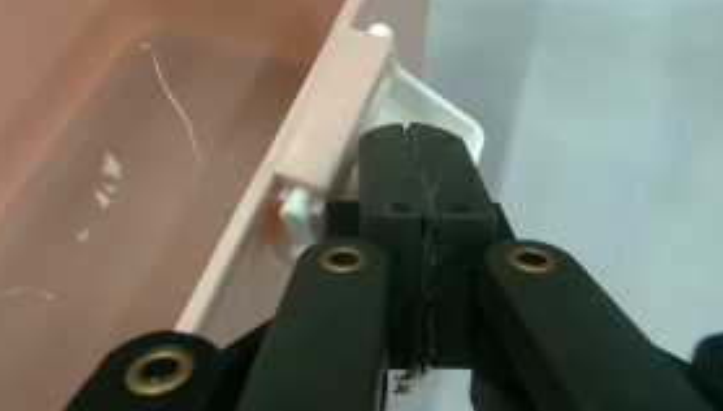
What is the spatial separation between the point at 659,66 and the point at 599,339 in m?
0.230

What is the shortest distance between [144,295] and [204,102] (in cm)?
8.9

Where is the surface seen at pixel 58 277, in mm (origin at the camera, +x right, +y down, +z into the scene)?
(-116, 27, 218)

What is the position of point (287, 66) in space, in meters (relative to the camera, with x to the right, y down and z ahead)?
(-0.034, -0.065, 0.260)

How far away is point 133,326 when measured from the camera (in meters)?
0.208

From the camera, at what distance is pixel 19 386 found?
20.0 centimetres

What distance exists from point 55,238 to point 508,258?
20.5cm

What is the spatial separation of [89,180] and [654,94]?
0.245 m

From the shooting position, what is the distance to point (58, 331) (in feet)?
0.685

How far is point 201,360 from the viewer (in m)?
0.064

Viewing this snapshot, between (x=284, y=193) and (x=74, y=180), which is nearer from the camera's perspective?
(x=284, y=193)

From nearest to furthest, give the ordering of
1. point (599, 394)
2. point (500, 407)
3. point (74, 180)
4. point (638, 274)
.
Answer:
point (599, 394)
point (500, 407)
point (638, 274)
point (74, 180)

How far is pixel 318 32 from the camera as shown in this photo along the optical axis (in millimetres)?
242

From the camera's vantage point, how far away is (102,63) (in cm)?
26.1

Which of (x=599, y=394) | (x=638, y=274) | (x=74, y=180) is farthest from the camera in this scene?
(x=74, y=180)

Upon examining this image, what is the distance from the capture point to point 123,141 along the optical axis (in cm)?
24.5

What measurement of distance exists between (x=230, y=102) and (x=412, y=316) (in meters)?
0.191

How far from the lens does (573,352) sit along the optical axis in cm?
6.1

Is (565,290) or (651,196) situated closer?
(565,290)

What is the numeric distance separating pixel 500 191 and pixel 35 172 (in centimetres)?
19.4

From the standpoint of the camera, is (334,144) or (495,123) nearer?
(334,144)

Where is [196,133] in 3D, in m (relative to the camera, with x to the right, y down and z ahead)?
(-0.072, -0.031, 0.245)

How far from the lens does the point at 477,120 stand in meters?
0.242
